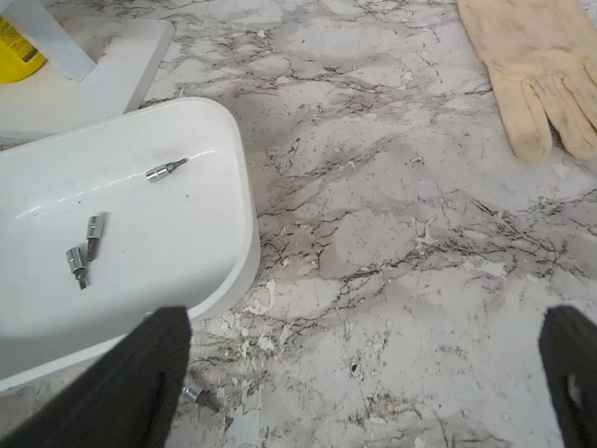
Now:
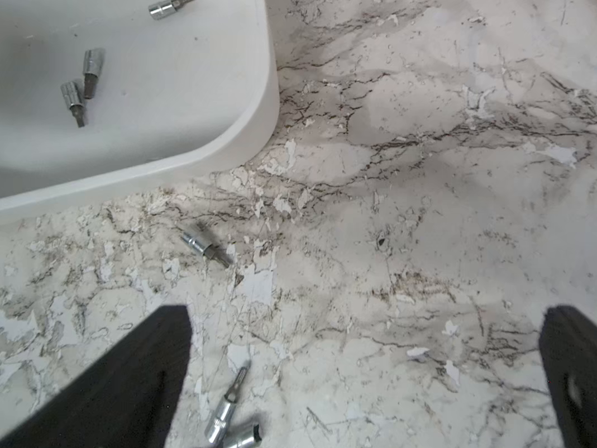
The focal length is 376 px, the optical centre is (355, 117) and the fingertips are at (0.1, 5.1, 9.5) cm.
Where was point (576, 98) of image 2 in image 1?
[500, 218]
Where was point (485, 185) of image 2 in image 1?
[436, 303]
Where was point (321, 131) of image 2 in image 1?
[297, 269]
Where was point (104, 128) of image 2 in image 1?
[104, 287]
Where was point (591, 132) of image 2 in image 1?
[515, 247]
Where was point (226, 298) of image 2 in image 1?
[217, 443]
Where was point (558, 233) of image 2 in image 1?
[500, 340]
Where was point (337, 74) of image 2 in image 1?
[307, 216]
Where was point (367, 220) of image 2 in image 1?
[340, 349]
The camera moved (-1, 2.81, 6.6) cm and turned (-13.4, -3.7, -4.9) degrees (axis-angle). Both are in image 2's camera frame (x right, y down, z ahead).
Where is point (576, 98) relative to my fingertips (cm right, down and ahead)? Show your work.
Match in image 1: (500, 218)
Lens distortion: small
With the camera's turn undone = (500, 218) rotated by (13.4, 3.7, 4.9) degrees = (517, 142)
Parallax in x = 517 - 576 = -59 px
Pixels from centre = 517 - 355 = 162 px
Depth = (focal length * move right - pixels from centre * move ahead) / parallax = (376 * (-1) - 162 * 6.6) / (-59) = (-376 - 1069.2) / (-59) = -1445.2 / (-59) = 24.5 cm
Right of the camera = (x - centre x) * depth / focal length = (576 - 355) * 24.5 / 376 = 14.4 cm
Down from the camera = (y - centre y) * depth / focal length = (98 - 117) * 24.5 / 376 = -1.2 cm
From the fingertips = (right, down, depth) - fingertips = (14.4, -1.2, 24.5) - (0.1, 5.1, 9.5) = (14.3, -6.3, 15.0) cm
Between the fingers? no
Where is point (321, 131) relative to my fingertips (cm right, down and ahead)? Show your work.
Match in image 1: (297, 269)
Lens distortion: small, but non-square pixels can throw off triangulation
Depth ~ 25.5 cm
Right of the camera = (x - centre x) * depth / focal length = (321 - 355) * 25.5 / 376 = -2.3 cm
Down from the camera = (y - centre y) * depth / focal length = (131 - 117) * 25.5 / 376 = 0.9 cm
From the fingertips = (right, down, depth) - fingertips = (-2.3, 0.9, 25.5) - (0.1, 5.1, 9.5) = (-2.4, -4.2, 16.0) cm
Between the fingers? no
